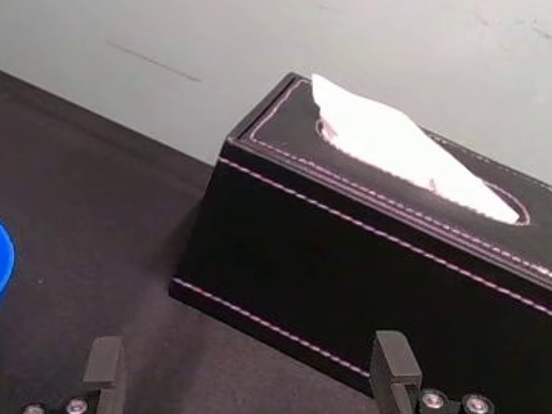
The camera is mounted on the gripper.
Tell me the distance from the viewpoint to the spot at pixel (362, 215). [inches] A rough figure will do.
About 10 inches.
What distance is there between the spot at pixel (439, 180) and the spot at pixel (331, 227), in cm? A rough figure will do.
About 6 centimeters.
